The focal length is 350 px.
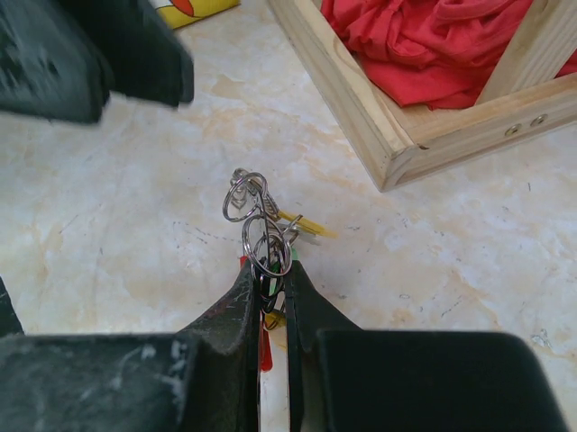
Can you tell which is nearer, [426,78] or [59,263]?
[59,263]

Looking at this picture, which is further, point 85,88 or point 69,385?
point 85,88

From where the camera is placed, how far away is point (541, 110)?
256mm

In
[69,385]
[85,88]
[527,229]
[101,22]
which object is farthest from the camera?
[527,229]

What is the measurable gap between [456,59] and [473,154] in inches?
2.94

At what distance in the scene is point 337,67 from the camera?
274mm

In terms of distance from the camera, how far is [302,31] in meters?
0.32

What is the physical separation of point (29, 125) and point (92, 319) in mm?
215

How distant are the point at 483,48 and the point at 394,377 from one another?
308 mm

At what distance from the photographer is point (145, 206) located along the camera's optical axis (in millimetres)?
286

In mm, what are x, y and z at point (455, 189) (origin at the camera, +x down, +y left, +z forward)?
(-23, -132, 278)

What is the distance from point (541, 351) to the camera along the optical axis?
22.1cm

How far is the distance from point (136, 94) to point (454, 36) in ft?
0.86

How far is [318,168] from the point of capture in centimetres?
29.4

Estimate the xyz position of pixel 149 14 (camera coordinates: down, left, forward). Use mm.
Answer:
(-48, 32, 81)

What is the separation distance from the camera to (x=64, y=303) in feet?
0.83

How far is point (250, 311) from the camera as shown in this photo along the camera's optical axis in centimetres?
9.1

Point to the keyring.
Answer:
[252,224]
